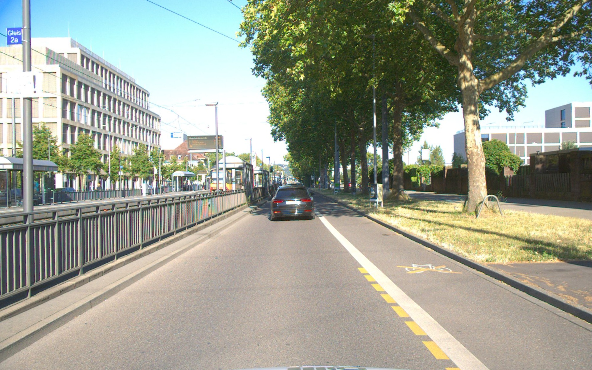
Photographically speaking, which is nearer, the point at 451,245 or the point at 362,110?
the point at 451,245

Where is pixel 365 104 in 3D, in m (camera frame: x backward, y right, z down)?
(-39.74, 5.16, -5.93)

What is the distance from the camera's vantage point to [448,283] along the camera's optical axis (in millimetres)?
7691

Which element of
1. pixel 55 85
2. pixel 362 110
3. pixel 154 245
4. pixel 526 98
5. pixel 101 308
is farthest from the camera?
pixel 55 85

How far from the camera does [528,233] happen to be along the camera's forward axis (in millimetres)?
12553

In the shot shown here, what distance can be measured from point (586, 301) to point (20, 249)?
22.2 ft

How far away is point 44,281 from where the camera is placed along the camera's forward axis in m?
6.19

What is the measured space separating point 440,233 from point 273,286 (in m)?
7.18

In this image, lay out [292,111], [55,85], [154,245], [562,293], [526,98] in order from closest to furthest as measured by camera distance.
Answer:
1. [562,293]
2. [154,245]
3. [526,98]
4. [292,111]
5. [55,85]

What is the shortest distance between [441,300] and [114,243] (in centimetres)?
548

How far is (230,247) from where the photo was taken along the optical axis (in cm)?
1225

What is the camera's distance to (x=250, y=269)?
907 centimetres

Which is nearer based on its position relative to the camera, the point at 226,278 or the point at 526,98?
the point at 226,278

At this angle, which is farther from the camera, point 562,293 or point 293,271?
point 293,271

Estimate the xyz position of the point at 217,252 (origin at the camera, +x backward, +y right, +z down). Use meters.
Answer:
(-11.19, -1.87, 1.52)

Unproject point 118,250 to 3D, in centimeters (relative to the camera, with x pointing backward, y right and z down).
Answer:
(-874, -320, 115)

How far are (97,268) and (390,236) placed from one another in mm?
8527

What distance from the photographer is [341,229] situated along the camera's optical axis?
16711 mm

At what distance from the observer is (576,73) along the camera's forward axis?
917 inches

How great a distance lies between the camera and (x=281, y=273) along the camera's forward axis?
875 centimetres

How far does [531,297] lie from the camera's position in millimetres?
6861

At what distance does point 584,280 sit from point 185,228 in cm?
1008

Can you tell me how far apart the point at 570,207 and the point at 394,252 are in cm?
1412
